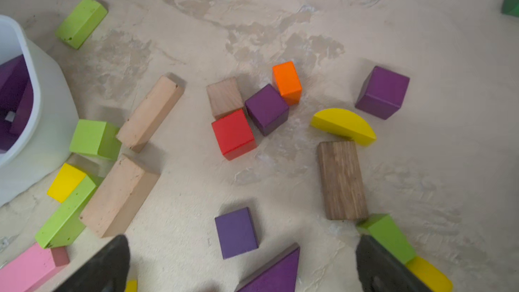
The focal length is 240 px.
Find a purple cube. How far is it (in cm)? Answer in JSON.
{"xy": [235, 233], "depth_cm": 19.5}
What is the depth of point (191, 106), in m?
0.254
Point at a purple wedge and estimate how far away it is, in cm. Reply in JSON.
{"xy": [271, 282], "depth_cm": 17.0}
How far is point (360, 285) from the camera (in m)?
0.187
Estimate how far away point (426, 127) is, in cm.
21.7
